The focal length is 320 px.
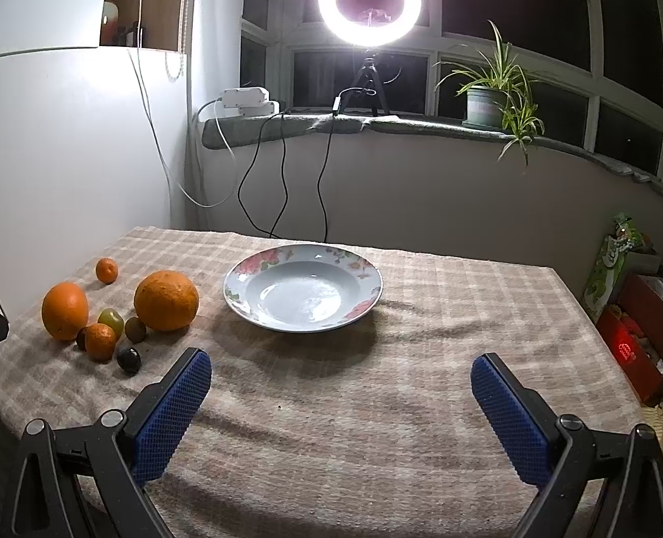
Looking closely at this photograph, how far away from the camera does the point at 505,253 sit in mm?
742

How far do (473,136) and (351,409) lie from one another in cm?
64.6

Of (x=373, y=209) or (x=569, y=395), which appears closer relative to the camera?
(x=569, y=395)

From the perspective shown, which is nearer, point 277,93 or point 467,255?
point 467,255

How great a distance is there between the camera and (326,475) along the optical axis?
182mm

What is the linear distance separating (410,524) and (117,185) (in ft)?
2.311

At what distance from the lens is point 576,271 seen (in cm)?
72.1

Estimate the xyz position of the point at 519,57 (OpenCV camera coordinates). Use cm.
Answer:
(87.7, -99.1, 103.4)

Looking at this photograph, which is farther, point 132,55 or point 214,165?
point 214,165

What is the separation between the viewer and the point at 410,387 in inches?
9.98

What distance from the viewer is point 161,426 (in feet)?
0.230

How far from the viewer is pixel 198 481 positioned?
0.549ft

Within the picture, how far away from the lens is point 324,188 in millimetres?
741

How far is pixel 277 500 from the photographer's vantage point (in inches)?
6.41

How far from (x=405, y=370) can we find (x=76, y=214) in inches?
23.06

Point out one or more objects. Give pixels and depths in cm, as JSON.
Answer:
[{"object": "empty flowered plate", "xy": [304, 287], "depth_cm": 38.4}, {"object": "potted plant", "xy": [490, 95], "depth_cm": 60.0}]

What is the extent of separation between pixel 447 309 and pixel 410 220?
1.405 ft

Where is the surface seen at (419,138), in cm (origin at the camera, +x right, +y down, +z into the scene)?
(19.9, -29.5, 65.1)
